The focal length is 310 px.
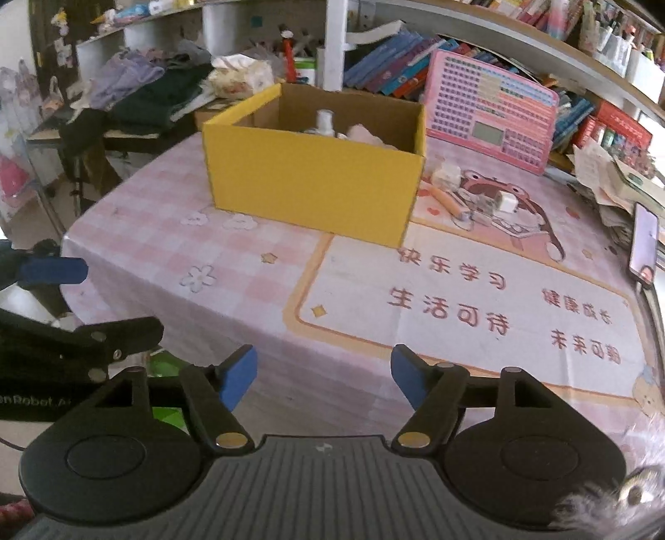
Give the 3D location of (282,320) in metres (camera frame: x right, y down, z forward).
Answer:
(-0.035, 0.039, 0.276)

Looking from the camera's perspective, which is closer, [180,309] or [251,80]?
[180,309]

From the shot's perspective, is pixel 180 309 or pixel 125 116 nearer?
pixel 180 309

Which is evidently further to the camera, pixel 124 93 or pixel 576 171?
pixel 124 93

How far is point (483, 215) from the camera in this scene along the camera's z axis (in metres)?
0.412

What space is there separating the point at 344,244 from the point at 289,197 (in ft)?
0.264

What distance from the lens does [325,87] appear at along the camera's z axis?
2.091ft

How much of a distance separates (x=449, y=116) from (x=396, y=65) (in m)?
0.192

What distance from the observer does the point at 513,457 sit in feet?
0.149

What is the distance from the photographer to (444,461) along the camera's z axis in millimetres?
48

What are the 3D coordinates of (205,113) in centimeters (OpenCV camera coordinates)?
(-23.7, -33.1, 53.3)

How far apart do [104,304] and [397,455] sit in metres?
0.530

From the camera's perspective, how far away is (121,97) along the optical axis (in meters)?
0.562

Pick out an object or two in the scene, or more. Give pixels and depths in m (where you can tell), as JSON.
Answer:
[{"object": "pink toy keyboard", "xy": [491, 111], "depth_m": 0.539}, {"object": "yellow cardboard box", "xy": [312, 191], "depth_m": 0.322}, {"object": "orange pen", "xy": [447, 199], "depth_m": 0.407}, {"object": "white charger plug", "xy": [508, 204], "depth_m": 0.413}, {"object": "phone", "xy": [644, 245]}, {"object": "white bottle", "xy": [325, 123], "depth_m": 0.324}]

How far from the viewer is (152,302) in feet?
1.032

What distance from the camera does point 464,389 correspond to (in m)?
0.079

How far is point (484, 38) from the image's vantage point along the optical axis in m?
0.566

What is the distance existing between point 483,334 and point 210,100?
692 mm
